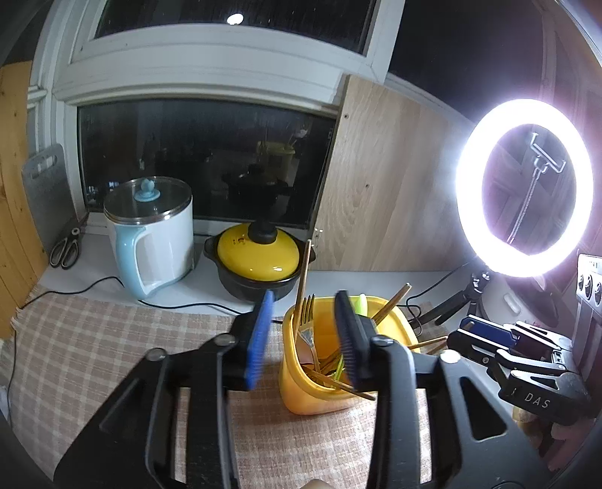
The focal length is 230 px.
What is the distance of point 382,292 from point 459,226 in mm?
319

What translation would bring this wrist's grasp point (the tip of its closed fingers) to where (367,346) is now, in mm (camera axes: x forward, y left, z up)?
(-55, -24, -5)

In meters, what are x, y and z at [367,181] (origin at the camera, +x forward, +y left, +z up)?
(0.432, -0.128, 0.111)

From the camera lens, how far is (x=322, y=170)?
0.508 meters

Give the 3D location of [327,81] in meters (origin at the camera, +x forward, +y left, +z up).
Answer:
(0.346, -0.045, 0.281)

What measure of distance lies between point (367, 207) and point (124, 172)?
1.831 ft

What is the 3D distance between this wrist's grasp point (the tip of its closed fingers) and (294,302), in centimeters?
29.2

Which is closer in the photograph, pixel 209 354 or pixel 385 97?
pixel 209 354

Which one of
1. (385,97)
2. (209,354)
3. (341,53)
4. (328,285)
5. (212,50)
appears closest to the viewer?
(209,354)

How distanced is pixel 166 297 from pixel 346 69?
519mm

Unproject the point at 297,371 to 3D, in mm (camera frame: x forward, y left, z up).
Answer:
(171, 4, -111)

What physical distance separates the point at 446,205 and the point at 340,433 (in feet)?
1.801

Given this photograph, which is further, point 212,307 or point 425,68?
point 425,68

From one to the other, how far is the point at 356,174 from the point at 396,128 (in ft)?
0.420

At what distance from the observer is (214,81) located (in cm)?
30.7

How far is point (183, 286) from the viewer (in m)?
0.375

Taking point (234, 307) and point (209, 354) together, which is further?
point (234, 307)

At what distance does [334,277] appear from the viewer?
0.503m

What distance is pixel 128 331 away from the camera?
0.261m

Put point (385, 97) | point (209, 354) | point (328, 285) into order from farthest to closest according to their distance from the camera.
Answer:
point (328, 285) → point (385, 97) → point (209, 354)

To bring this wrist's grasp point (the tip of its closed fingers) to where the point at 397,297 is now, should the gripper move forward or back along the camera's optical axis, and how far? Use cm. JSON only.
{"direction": "forward", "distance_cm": 12.3}

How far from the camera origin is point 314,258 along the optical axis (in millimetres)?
419

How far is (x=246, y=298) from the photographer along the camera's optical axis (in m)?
0.377

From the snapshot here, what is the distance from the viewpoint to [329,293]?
1.500 ft

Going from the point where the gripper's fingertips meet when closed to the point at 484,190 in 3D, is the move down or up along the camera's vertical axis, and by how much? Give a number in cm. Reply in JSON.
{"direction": "up", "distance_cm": 9.6}

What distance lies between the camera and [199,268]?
42.2 cm

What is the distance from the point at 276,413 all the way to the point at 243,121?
0.505 metres
